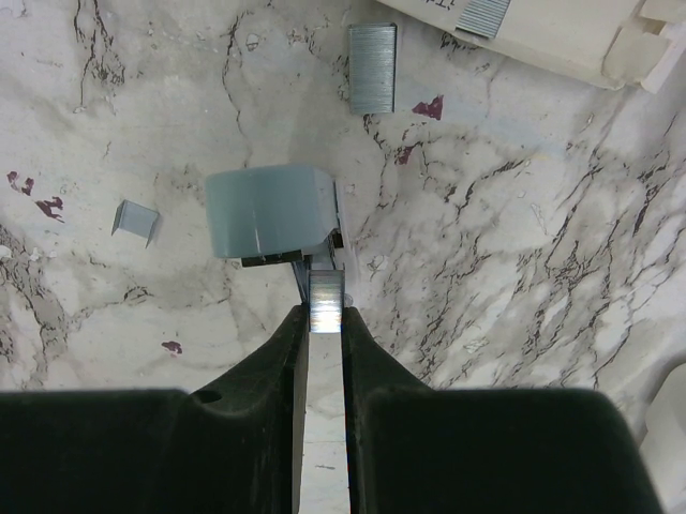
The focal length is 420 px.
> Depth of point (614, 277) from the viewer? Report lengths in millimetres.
174mm
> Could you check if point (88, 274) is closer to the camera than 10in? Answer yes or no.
yes
